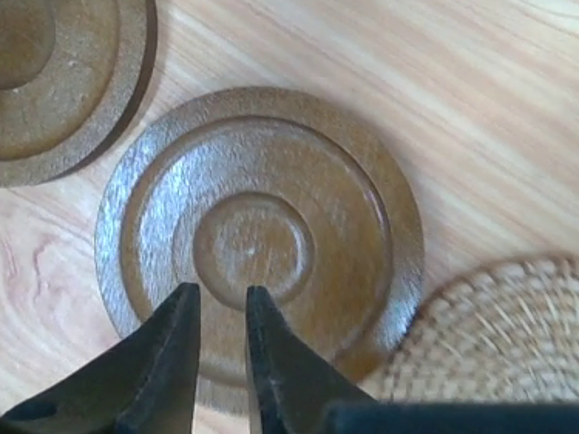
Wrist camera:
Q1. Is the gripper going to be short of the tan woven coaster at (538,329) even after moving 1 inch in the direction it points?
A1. no

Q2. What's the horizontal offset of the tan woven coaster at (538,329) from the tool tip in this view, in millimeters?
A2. 99 millimeters right

